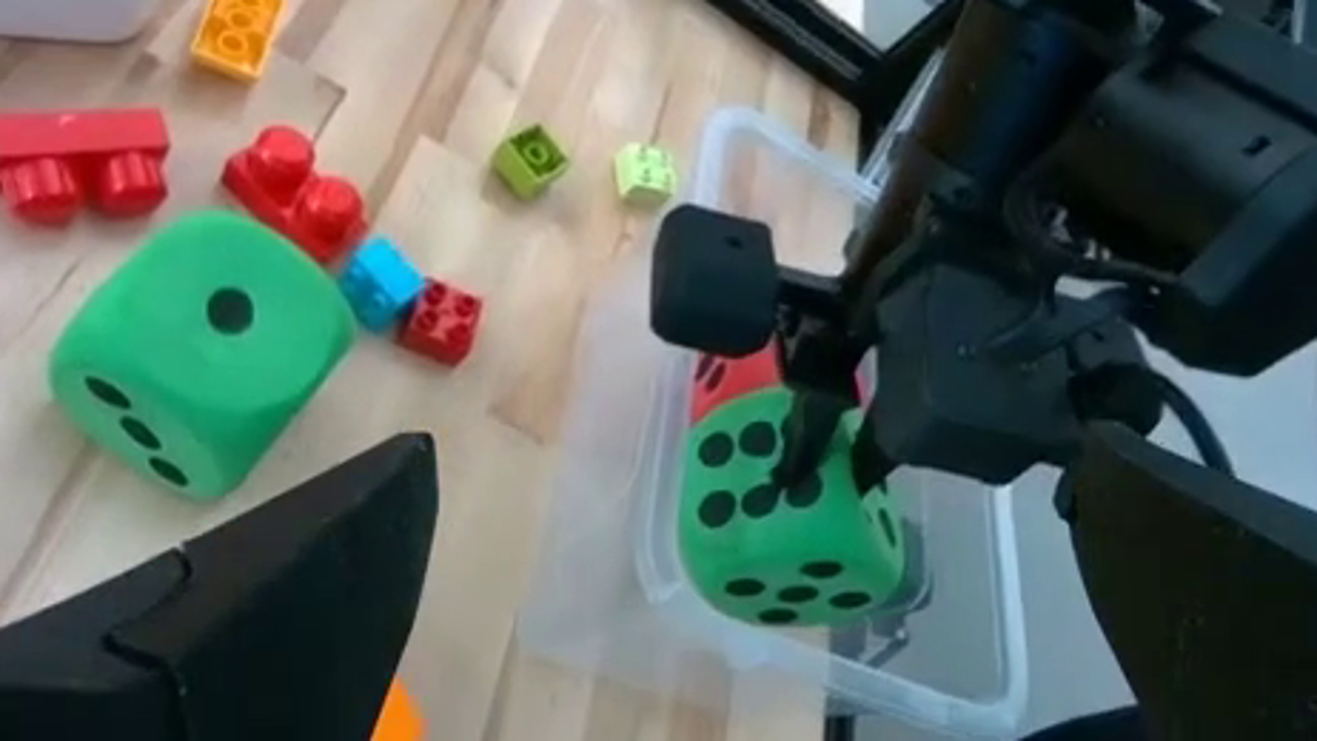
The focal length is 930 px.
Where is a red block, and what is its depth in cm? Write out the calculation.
Position in the image: (440, 329)
Edges: (428, 355), (459, 291)
Size in pixels = sqrt((459 - 428)^2 + (355 - 291)^2) = 71 px
Actual size ≈ 3.5 cm
Depth = focal length * actual size / size in pixels = 930 * 3.5 / 71 = 45.8 cm
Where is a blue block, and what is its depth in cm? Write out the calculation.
Position in the image: (383, 283)
Edges: (350, 256), (403, 308)
Size in pixels = sqrt((403 - 350)^2 + (308 - 256)^2) = 74 px
Actual size ≈ 3.4 cm
Depth = focal length * actual size / size in pixels = 930 * 3.4 / 74 = 42.7 cm
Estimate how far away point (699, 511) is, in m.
0.381
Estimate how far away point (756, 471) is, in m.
0.379
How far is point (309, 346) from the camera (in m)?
0.338
